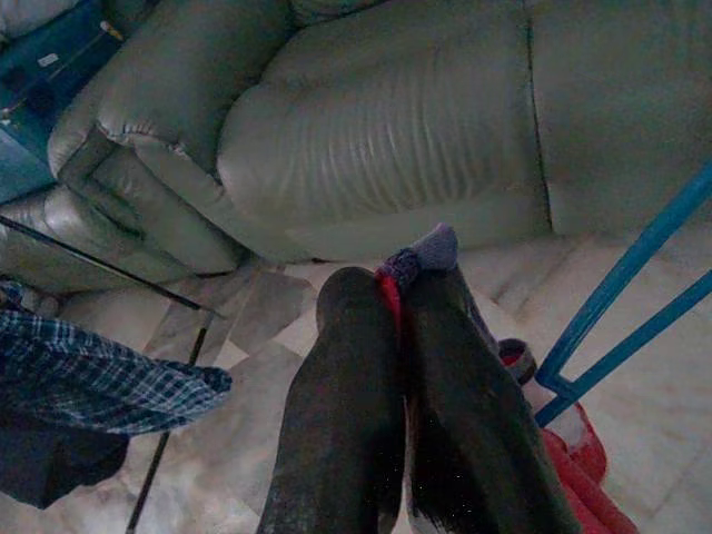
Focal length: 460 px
[request] distance from camera to point [359, 171] (m)?
[reply] about 0.683 metres
[request] What is the direct line distance between point [261, 201] and point [139, 125] (m)?
[reply] about 0.246 metres
[request] Estimate depth: point [347, 166]. Answer in m.
[reply] about 0.687 metres
[request] Work out how far point [261, 201] is from the camera's viewpoint. Answer in m.
[reply] about 0.788 metres
[request] Assess if point [446, 119] is at a larger distance from the camera than point [139, 125].
[reply] no
[request] farther from camera: point [494, 305] than point [694, 441]?
[reply] yes
[request] distance from point [347, 166] to point [446, 119] (m)?
[reply] about 0.164 metres
